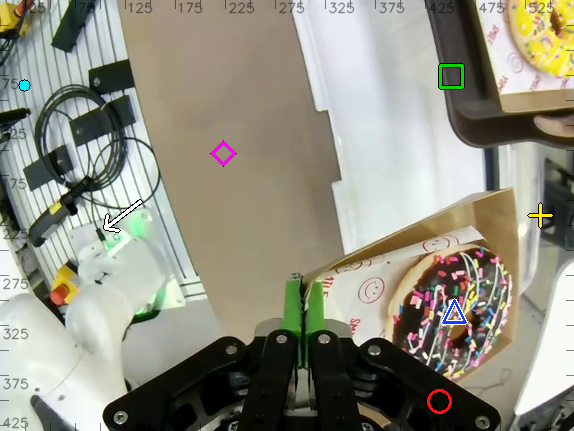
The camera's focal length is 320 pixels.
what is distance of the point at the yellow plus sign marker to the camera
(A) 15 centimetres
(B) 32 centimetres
B
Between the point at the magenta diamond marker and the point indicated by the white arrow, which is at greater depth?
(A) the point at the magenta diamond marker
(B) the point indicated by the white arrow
B
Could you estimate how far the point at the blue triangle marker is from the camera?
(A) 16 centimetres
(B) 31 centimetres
A
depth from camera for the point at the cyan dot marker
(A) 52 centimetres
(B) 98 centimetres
A
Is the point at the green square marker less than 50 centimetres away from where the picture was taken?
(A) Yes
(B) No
A
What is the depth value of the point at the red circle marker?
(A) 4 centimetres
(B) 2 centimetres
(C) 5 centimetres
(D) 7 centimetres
D
